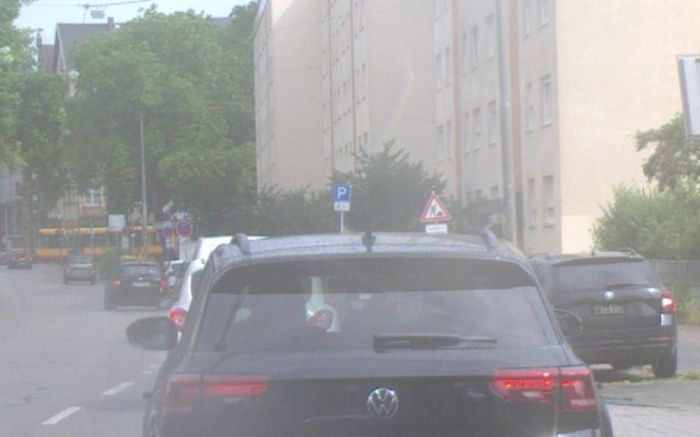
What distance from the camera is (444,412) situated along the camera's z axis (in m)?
10.4

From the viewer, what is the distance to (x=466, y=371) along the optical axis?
10.5m

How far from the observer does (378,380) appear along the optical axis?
1039cm

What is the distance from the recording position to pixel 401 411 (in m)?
10.3
